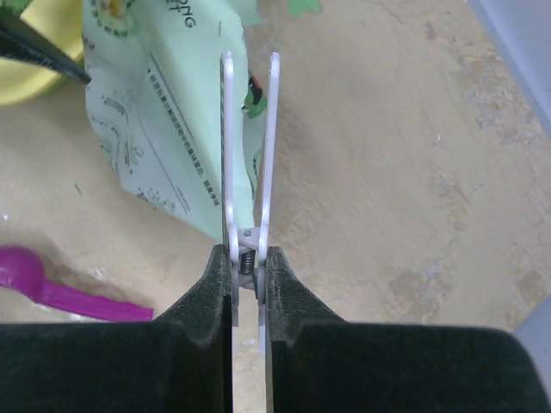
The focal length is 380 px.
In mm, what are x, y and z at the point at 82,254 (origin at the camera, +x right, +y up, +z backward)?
(-208, -51, -388)

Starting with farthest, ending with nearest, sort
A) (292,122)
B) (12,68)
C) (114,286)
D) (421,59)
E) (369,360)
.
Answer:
(421,59) → (292,122) → (114,286) → (12,68) → (369,360)

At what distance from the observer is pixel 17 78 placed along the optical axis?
288mm

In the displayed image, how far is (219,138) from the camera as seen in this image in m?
0.23

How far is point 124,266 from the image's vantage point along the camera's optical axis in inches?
15.74

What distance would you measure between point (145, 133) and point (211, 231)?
3.54 inches

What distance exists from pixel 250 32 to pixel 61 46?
0.21m

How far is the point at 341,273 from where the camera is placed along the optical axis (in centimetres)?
46.6

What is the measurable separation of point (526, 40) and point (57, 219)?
2.052ft

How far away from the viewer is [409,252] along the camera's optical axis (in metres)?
0.49

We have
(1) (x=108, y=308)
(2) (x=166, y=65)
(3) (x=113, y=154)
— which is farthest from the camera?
(1) (x=108, y=308)

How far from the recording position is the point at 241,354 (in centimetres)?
43.5

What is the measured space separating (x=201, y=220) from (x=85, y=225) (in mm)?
174

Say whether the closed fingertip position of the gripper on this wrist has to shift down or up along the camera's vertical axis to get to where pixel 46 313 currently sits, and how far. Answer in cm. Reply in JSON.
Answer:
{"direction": "down", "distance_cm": 9.7}

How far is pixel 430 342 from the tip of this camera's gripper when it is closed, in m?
0.12

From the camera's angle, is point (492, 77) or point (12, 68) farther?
point (492, 77)

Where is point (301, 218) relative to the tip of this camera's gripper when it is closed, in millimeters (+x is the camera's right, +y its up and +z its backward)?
(41, 2, -302)

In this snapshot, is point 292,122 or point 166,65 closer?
point 166,65

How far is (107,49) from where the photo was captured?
0.855ft

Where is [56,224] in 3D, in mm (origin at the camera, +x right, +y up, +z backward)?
(-232, -19, -381)

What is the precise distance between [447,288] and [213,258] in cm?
46.6

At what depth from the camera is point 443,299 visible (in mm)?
506

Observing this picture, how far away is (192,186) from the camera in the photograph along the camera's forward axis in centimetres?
28.2

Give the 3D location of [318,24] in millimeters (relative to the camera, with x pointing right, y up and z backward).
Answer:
(50, 218, -452)

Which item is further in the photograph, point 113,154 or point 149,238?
point 149,238

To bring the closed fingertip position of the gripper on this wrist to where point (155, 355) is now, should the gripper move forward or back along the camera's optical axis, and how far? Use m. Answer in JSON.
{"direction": "back", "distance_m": 0.118}

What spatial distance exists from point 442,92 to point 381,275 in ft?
0.82
